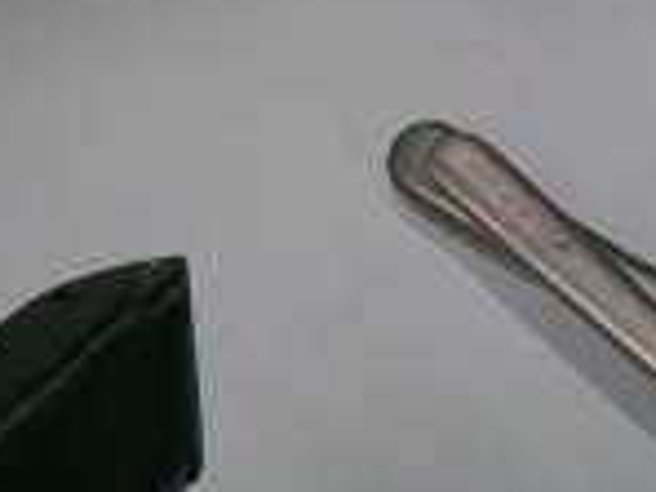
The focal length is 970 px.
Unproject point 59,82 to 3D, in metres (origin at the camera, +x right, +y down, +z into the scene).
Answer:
(-0.061, -0.039, 0.246)

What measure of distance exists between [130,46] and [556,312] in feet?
0.44

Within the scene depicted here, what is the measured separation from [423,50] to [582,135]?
0.05m

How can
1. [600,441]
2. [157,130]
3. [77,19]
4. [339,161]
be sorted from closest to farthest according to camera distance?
[600,441] < [339,161] < [157,130] < [77,19]

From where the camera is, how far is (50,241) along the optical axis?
21.1 cm

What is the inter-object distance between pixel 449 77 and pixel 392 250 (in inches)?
1.88

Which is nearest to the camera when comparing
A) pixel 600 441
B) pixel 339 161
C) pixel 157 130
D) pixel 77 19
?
pixel 600 441

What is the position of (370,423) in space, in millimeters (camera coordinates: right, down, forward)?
(8, 29, 162)

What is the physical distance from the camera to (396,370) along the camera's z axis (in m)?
0.17

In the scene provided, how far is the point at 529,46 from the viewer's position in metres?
0.21

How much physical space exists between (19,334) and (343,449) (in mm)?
89

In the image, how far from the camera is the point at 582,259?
0.16 metres

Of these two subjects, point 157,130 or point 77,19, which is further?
point 77,19

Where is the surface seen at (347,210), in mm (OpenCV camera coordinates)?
(5, -7, 193)

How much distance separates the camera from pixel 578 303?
15.9 centimetres

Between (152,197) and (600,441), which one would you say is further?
(152,197)

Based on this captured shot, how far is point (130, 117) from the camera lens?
230 millimetres

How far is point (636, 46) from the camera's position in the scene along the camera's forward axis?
199mm

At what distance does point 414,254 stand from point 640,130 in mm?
52

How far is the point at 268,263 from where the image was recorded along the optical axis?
19.1 cm

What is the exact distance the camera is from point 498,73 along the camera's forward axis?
206mm

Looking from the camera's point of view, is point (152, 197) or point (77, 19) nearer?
point (152, 197)
